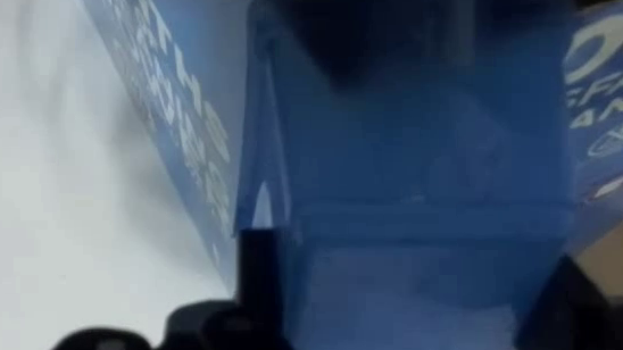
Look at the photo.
**how far away is the translucent blue measuring cup at (421, 164) from the camera in this shot
Options: 21.1 centimetres | 14.3 centimetres**
14.3 centimetres

**how far away is the surface at (59, 47) from the camera in this shot
Options: 22.7 centimetres | 12.0 centimetres | 43.0 centimetres | 81.6 centimetres**
43.0 centimetres

**how far away is the surface at (397, 285) from the camera in this shot
Options: 14.8 centimetres | 28.2 centimetres**
14.8 centimetres

**how far away is the surface at (520, 186) from the camera in this shot
Options: 46.8 centimetres | 84.6 centimetres | 25.9 centimetres | 14.3 centimetres**
14.3 centimetres

**how far away is the surface at (431, 127) from the camera in this shot
Options: 14.4 centimetres | 28.9 centimetres | 58.1 centimetres**
14.4 centimetres

**how far away is the surface at (532, 323) from the camera in this shot
Options: 15.4 centimetres | 27.2 centimetres**
15.4 centimetres

